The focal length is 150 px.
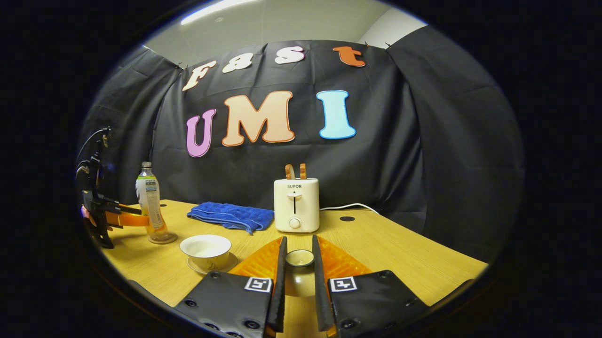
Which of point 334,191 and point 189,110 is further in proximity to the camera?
point 189,110

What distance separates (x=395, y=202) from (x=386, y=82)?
0.768m

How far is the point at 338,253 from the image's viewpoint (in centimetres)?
10.0

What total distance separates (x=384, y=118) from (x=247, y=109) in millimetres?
731

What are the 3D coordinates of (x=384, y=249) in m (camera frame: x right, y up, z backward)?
(0.190, -0.199, -0.261)

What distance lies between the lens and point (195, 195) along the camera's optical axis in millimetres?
808

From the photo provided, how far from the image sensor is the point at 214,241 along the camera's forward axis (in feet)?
0.719

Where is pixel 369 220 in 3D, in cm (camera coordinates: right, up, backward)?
(25.3, -20.1, -48.4)

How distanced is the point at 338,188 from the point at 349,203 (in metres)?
0.102

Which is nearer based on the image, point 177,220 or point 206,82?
point 177,220

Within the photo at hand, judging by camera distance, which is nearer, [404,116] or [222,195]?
[404,116]

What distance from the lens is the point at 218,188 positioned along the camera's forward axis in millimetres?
789

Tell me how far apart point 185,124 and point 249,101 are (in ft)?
1.862

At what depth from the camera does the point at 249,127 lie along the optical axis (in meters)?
0.740

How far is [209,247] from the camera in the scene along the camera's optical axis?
0.675 ft

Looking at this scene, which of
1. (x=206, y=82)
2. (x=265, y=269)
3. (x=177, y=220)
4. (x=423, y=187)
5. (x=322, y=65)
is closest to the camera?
(x=265, y=269)

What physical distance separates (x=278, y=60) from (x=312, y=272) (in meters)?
1.160

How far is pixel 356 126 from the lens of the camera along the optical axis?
2.209 ft

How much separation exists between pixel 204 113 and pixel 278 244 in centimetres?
105.2

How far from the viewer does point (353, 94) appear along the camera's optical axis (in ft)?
2.216

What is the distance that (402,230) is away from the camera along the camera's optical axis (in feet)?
1.128

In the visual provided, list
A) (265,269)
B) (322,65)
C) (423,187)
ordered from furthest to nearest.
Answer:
1. (322,65)
2. (423,187)
3. (265,269)

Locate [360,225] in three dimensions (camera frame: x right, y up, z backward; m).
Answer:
(0.204, -0.201, -0.449)
